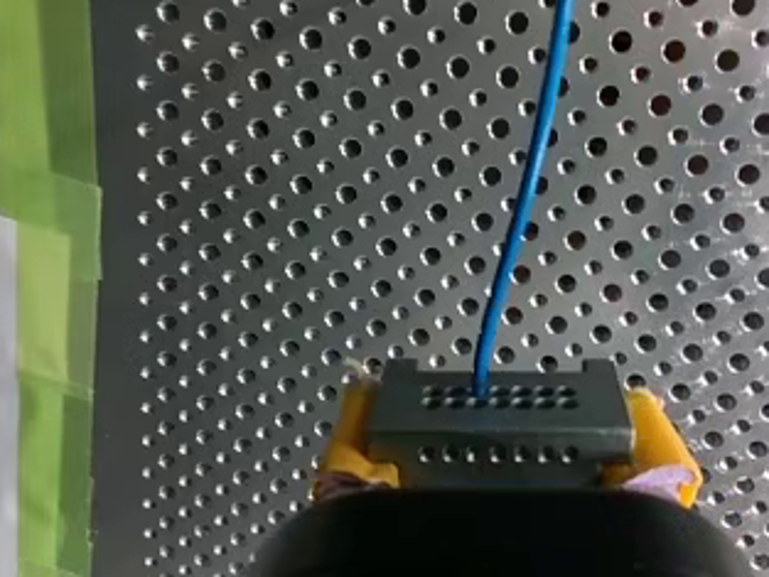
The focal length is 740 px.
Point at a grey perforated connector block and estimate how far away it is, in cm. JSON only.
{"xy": [531, 435], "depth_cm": 11.7}
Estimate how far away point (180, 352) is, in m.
0.358
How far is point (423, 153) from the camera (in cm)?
30.6
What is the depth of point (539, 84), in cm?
29.0
